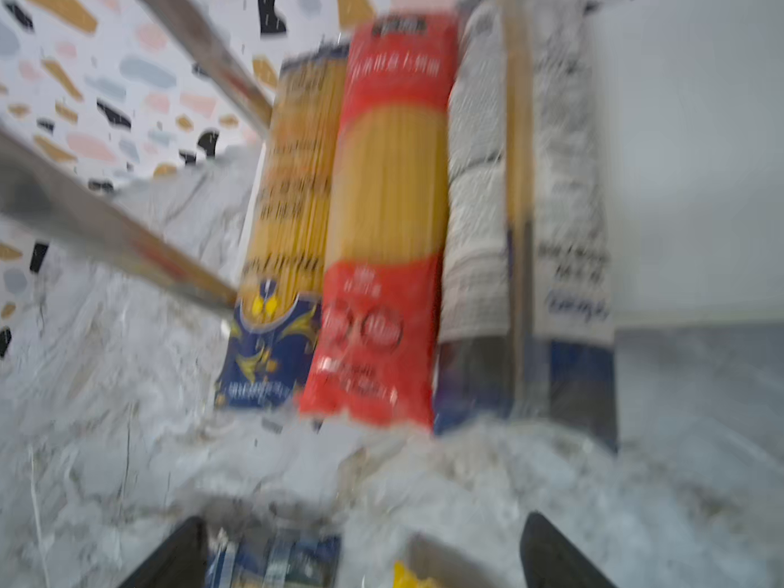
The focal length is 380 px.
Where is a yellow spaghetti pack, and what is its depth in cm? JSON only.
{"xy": [277, 310], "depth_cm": 23.1}
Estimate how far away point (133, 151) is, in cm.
54.5
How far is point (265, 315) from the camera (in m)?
0.233
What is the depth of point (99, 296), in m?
0.508
